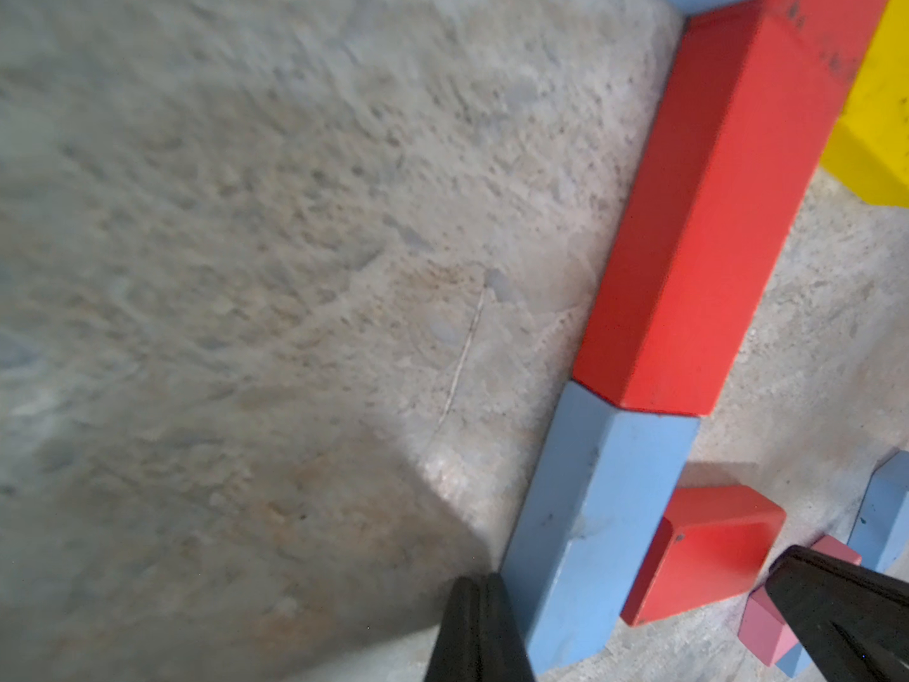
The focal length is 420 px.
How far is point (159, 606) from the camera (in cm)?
6.1
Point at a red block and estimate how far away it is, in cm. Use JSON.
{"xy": [771, 54], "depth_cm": 6.3}
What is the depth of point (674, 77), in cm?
7.0
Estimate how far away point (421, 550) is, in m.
0.08
